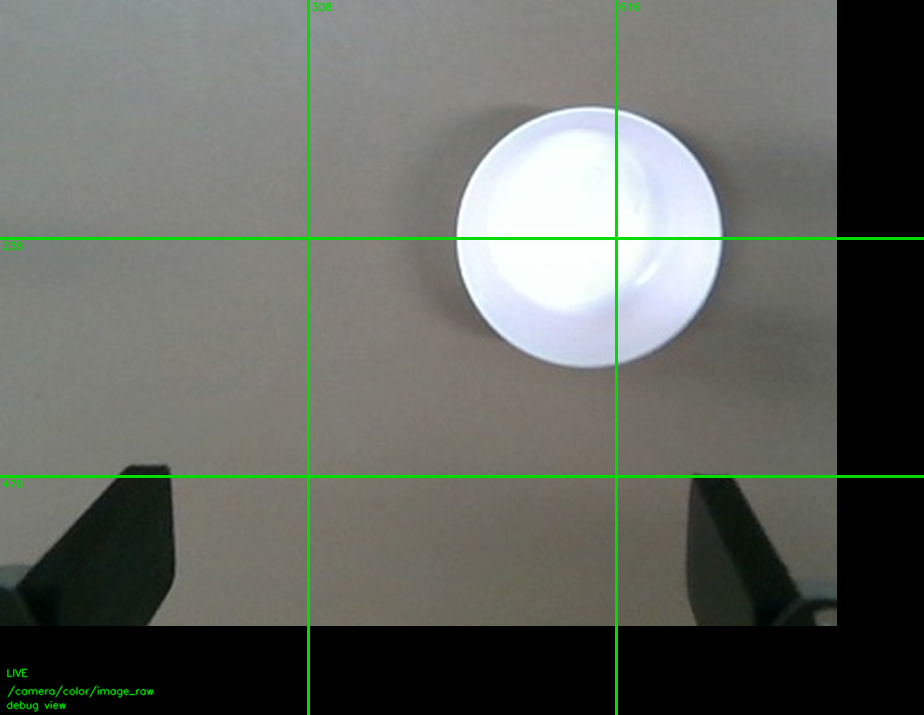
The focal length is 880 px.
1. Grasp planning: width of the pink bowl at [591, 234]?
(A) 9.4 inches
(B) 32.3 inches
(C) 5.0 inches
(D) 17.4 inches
(C) 5.0 inches
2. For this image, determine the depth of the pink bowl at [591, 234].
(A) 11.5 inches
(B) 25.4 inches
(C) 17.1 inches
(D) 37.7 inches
(C) 17.1 inches
